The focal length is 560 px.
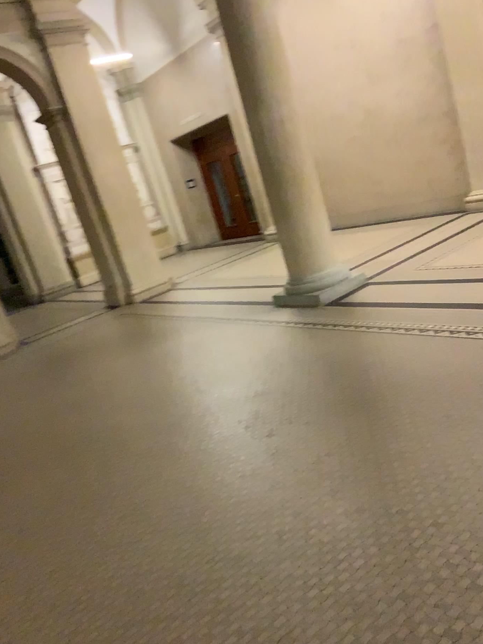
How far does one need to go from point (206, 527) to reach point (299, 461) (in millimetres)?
587

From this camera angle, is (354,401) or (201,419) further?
(201,419)

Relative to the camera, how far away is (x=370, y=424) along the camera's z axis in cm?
296

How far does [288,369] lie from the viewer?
161 inches

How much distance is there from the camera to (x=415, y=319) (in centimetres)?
428

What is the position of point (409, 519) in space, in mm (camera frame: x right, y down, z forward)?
(644, 756, 2153)

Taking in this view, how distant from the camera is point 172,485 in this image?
2934mm

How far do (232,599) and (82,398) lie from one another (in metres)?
3.08

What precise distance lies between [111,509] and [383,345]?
7.05ft

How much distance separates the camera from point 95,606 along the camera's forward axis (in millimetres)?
2199

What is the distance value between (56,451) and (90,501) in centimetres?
93

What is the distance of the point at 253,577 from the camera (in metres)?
2.10

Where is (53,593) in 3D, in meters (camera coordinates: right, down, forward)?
(-0.78, 1.13, 2.36)

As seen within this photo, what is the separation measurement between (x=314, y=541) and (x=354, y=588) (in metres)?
0.31

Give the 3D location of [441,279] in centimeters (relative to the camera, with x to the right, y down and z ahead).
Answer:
(178, -38, 498)

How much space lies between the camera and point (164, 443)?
3.47m

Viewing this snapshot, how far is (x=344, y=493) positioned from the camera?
8.02ft

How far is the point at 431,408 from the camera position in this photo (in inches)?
115

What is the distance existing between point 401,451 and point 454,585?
0.87m
